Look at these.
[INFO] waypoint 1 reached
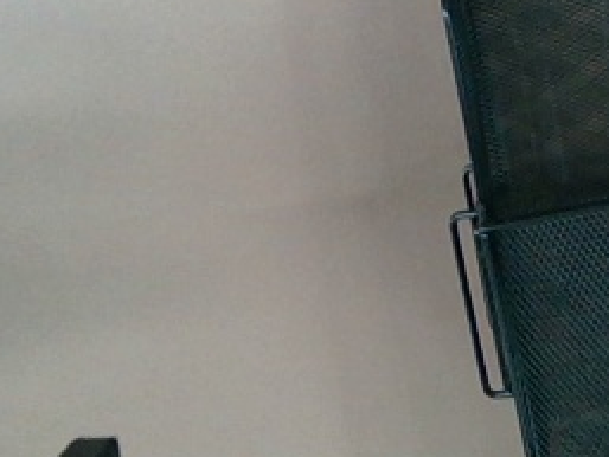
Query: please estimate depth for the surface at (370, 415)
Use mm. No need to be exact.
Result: 582 millimeters
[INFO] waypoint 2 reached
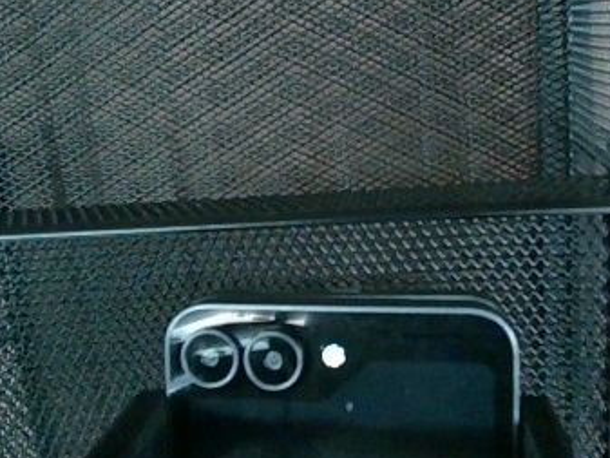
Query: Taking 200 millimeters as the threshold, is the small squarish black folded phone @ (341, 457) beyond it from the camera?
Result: No
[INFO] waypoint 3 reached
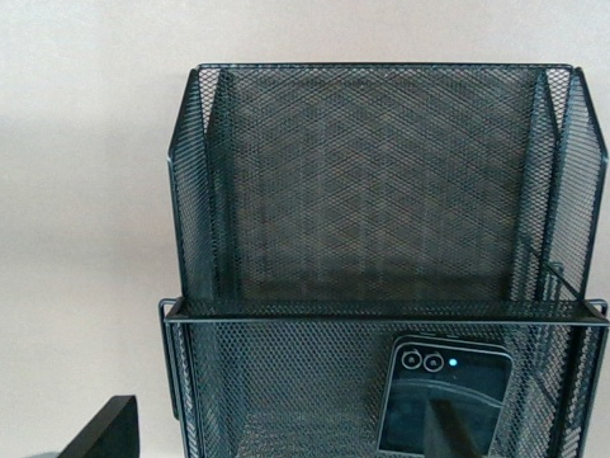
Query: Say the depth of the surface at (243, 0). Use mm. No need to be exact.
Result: 367 millimeters
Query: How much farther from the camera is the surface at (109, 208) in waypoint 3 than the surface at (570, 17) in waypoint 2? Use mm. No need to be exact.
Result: 227 millimeters
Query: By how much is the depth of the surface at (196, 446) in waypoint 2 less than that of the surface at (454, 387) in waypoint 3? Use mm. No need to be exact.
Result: 144 millimeters
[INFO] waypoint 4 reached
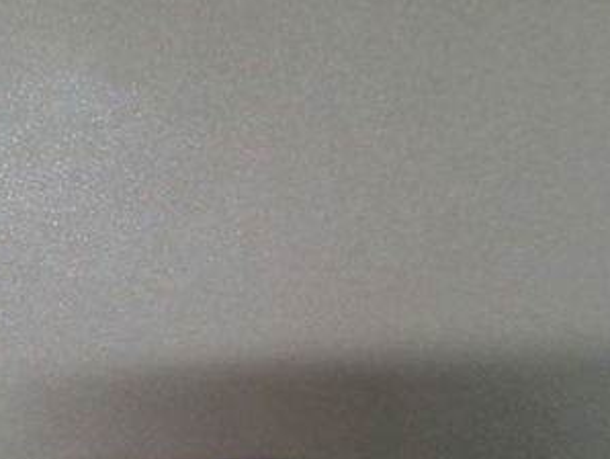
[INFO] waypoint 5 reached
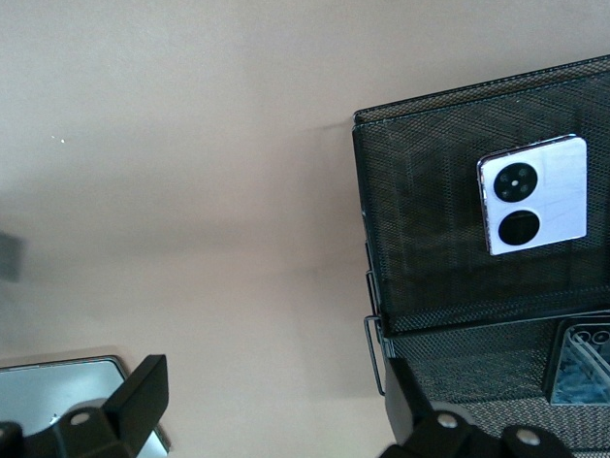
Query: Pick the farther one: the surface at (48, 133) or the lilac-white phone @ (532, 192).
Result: The surface at (48, 133)
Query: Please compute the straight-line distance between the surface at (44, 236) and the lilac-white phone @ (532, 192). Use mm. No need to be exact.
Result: 520 millimeters
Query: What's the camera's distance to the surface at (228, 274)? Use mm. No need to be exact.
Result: 448 millimeters
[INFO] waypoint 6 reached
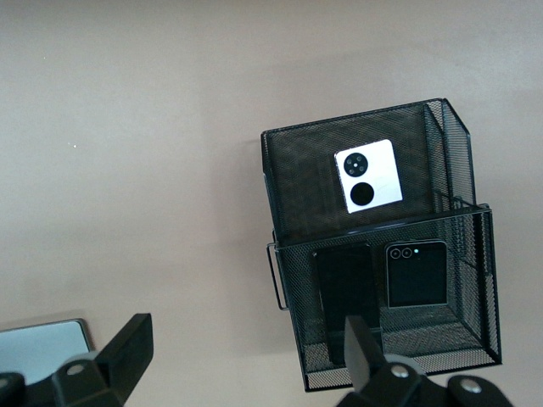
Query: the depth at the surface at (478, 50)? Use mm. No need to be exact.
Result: 475 millimeters
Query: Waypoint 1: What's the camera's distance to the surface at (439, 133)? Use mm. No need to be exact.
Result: 513 millimeters
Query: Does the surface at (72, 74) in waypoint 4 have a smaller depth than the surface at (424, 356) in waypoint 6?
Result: Yes
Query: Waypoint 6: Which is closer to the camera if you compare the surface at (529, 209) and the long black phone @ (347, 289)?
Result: The long black phone @ (347, 289)
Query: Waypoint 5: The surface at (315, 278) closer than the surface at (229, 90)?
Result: No
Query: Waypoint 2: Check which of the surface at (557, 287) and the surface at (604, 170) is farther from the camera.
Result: The surface at (557, 287)
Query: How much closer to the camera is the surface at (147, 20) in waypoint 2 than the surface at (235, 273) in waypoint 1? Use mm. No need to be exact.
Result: 273 millimeters
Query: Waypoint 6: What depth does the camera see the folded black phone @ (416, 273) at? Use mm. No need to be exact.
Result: 395 millimeters
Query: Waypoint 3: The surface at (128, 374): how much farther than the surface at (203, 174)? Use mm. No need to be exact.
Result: 144 millimeters
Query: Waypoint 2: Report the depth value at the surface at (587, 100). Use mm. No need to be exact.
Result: 185 millimeters
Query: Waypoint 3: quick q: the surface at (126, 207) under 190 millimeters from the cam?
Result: No
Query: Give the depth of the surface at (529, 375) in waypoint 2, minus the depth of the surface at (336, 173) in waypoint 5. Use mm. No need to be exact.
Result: -80 millimeters
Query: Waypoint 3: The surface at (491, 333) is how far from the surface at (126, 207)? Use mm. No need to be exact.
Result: 307 millimeters
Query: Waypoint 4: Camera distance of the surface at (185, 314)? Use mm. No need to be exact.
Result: 159 millimeters
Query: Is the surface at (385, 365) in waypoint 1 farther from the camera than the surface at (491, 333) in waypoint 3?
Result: Yes
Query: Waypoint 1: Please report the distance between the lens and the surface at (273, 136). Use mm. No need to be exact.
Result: 531 millimeters
